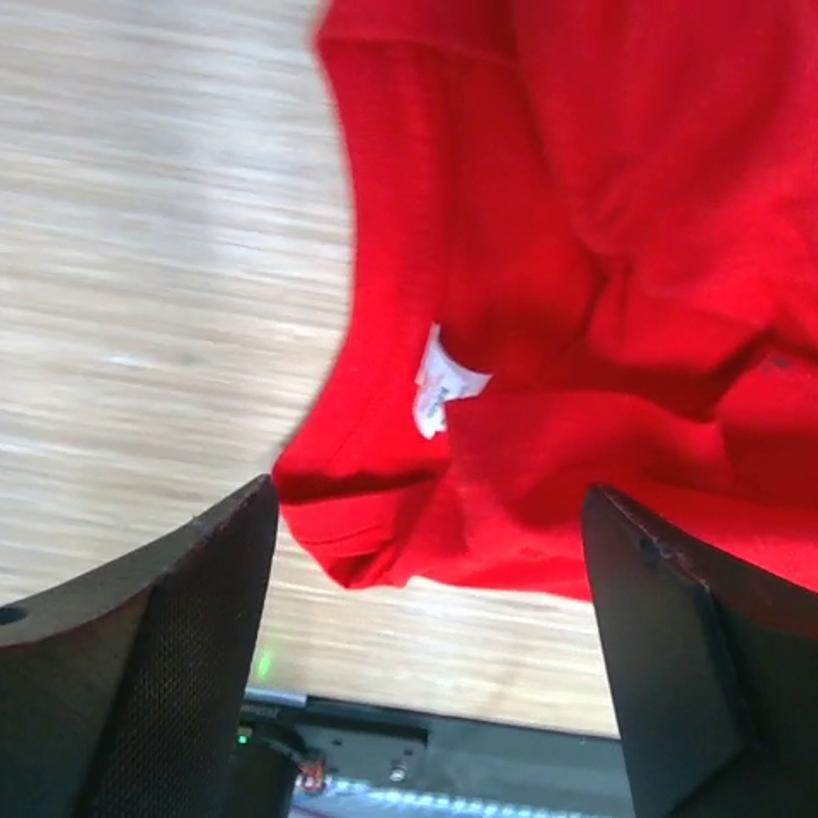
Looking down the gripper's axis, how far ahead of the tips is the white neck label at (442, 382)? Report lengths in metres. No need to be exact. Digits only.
0.05
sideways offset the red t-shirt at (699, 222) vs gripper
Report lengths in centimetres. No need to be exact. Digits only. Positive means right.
+6
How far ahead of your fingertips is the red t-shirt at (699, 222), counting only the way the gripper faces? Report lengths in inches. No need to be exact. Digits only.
2
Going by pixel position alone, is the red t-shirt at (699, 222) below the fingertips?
no
